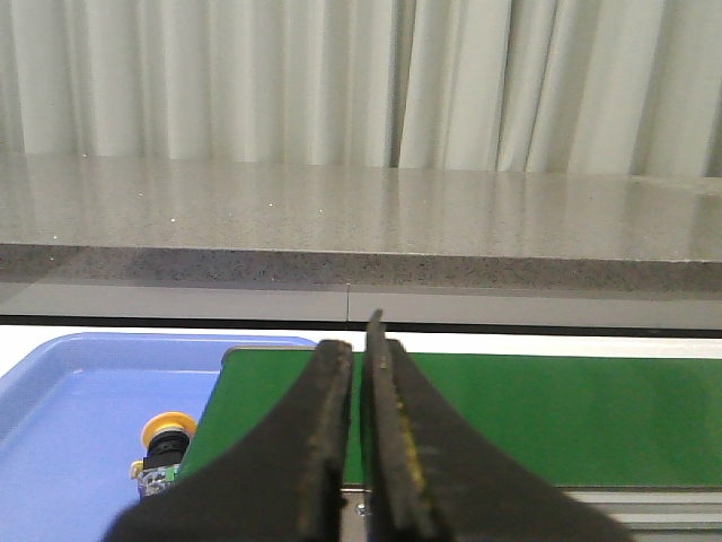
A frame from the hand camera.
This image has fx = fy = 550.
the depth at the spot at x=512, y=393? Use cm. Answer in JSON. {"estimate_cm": 39.5}
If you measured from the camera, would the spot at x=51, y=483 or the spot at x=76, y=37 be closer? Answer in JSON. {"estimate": "spot at x=51, y=483"}
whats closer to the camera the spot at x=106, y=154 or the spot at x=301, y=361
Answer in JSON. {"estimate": "spot at x=301, y=361"}
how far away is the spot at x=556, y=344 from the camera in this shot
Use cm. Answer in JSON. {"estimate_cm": 61.4}
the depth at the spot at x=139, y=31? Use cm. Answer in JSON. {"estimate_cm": 114.1}
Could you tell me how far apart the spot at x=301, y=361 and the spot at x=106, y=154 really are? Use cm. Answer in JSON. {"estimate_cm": 97.6}
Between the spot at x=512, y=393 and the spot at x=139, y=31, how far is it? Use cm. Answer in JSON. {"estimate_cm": 108.2}
